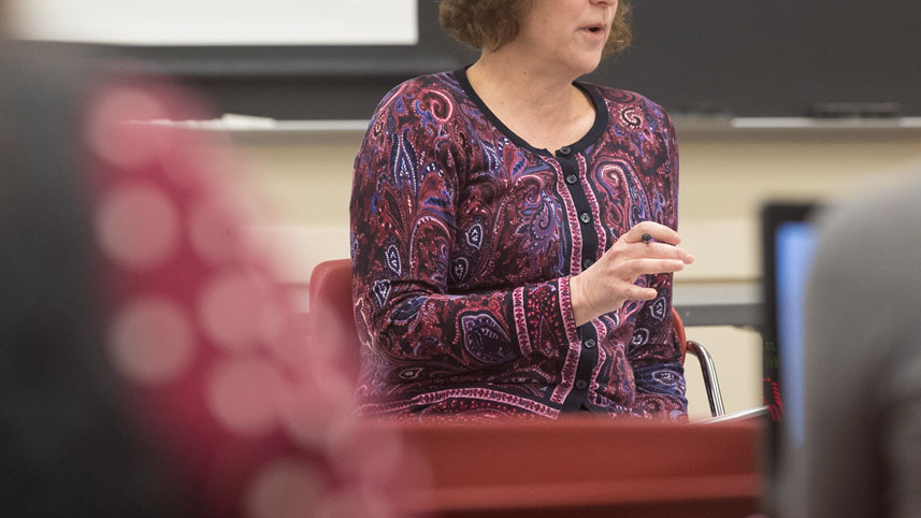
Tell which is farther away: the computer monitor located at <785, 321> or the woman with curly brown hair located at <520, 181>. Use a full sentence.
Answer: Comparing the computer monitor located at <785, 321> with the woman with curly brown hair located at <520, 181>, the object at greater depth is the woman with curly brown hair.
